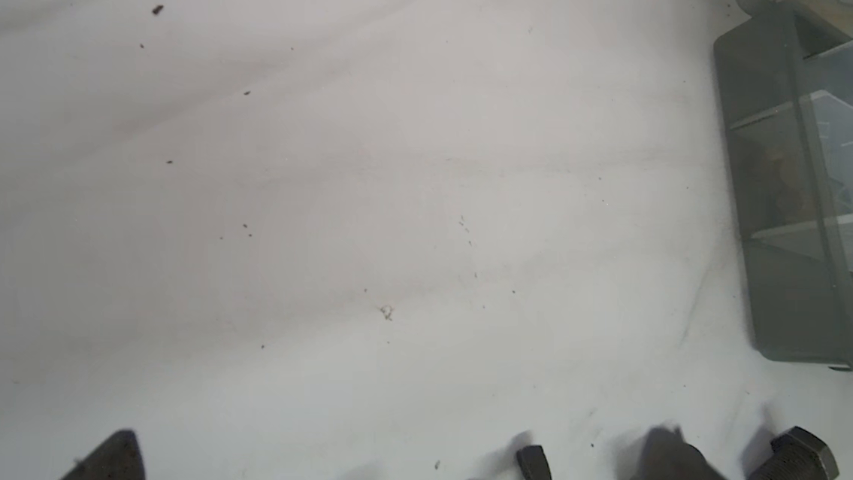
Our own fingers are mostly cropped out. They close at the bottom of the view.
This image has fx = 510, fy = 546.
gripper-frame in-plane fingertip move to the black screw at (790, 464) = Right by 19.1 cm; down by 13.8 cm
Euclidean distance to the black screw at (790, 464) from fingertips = 25.5 cm
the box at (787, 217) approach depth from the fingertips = 16.9 cm
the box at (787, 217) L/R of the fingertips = Right
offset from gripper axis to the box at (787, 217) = Right by 21.1 cm; down by 5.4 cm
